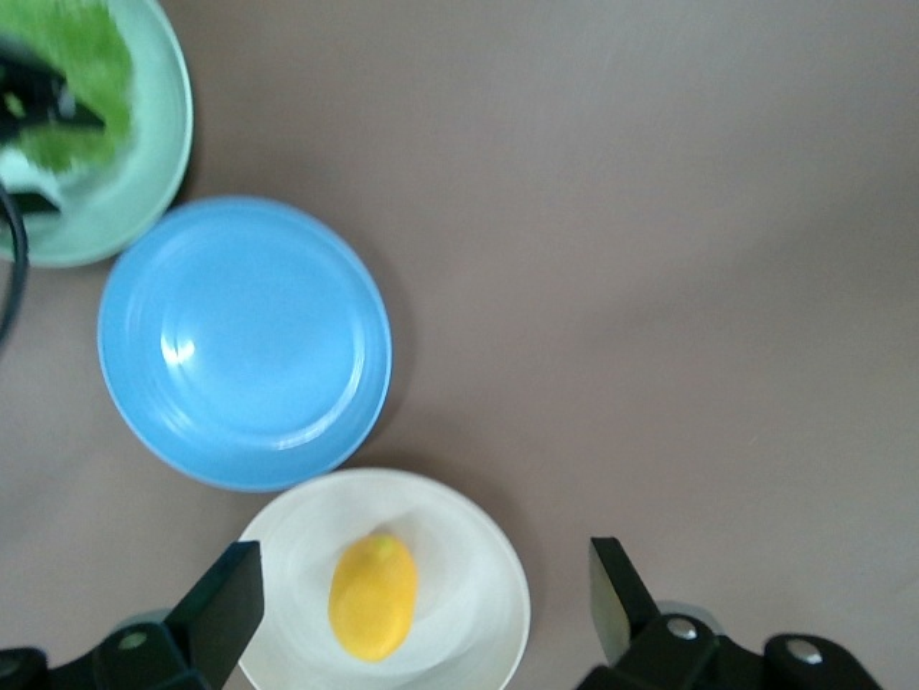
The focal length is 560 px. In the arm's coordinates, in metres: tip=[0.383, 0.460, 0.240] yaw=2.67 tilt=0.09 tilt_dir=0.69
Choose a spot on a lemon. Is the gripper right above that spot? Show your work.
Lemon: pixel (375, 581)
Spot straight below the gripper: (457, 363)
Offset right in the image ≈ -0.052 m
Offset up in the image ≈ -0.130 m
Image right, in the arm's axes = (cos(yaw), sin(yaw)) = (cos(2.67), sin(2.67)) = (-0.891, 0.454)
Image up, in the arm's axes = (-sin(yaw), cos(yaw)) = (-0.454, -0.891)
Move = offset right * image right + offset up * image up = -0.052 * (-0.891, 0.454) + (-0.130) * (-0.454, -0.891) = (0.105, 0.092) m
Target = tip + move = (0.383, 0.460) + (0.105, 0.092) = (0.488, 0.552) m
Distance to move = sqrt(0.105^2 + 0.092^2) = 0.140 m
Lined up (within 0.02 m)? 0.140 >= 0.02, so no
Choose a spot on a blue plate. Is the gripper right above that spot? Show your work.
Blue plate: pixel (247, 341)
Spot straight below the gripper: (457, 363)
Offset right in the image ≈ -0.145 m
Offset up in the image ≈ 0.019 m
Image right, in the arm's axes = (cos(yaw), sin(yaw)) = (cos(2.67), sin(2.67)) = (-0.891, 0.454)
Image up, in the arm's axes = (-sin(yaw), cos(yaw)) = (-0.454, -0.891)
Move = offset right * image right + offset up * image up = -0.145 * (-0.891, 0.454) + 0.019 * (-0.454, -0.891) = (0.121, -0.083) m
Target = tip + move = (0.383, 0.460) + (0.121, -0.083) = (0.504, 0.377) m
Distance to move = sqrt(0.121^2 + (-0.083)^2) = 0.147 m
Lined up (within 0.02 m)? 0.147 >= 0.02, so no
